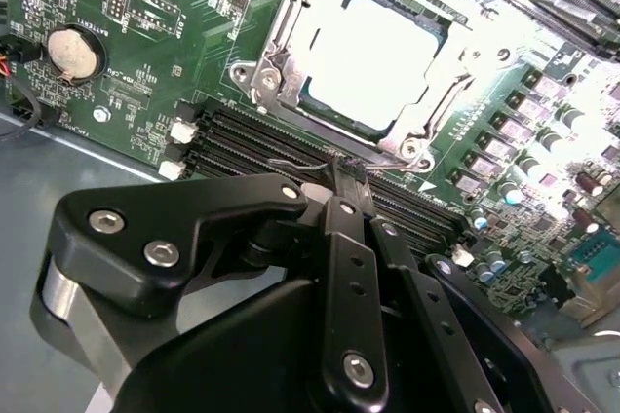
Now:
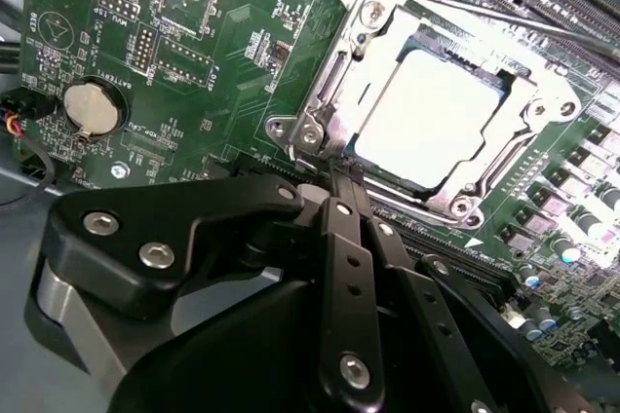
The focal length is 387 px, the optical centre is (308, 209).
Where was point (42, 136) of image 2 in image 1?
[30, 82]
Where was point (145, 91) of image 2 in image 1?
[121, 38]
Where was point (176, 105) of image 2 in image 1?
[149, 52]
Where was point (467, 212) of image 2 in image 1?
[416, 155]
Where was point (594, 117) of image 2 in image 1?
[529, 63]
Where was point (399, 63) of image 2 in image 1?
[344, 9]
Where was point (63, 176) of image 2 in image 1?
[51, 120]
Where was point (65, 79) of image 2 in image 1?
[49, 27]
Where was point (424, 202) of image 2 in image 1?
[376, 144]
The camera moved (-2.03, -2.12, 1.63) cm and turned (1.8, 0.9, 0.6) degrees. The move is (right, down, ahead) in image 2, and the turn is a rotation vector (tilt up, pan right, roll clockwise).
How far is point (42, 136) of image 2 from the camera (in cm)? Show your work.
Match in image 1: (30, 82)
Lens distortion: small
With the camera's turn undone = (30, 82) rotated by (-1.8, -0.9, -0.6) degrees = (22, 97)
Parallax in y = 97 − 136 = -39 px
Pixels from centre = 97 − 209 = -112 px
Depth = (focal length × move down − pixels from centre × move ahead) / parallax = (387 × (-2.12) − (-112) × 1.63) / (-39) = (-820.44 − (-182.56)) / (-39) = -637.88 / (-39) = 16.4 cm
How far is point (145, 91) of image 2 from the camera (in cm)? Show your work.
Match in image 1: (121, 38)
Lens distortion: small
With the camera's turn undone = (121, 38) rotated by (-1.8, -0.9, -0.6) degrees = (114, 53)
Parallax in y = 53 − 91 = -38 px
Pixels from centre = 53 − 209 = -156 px
Depth = (focal length × move down − pixels from centre × move ahead) / parallax = (387 × (-2.12) − (-156) × 1.63) / (-38) = (-820.44 − (-254.28)) / (-38) = -566.16 / (-38) = 14.9 cm
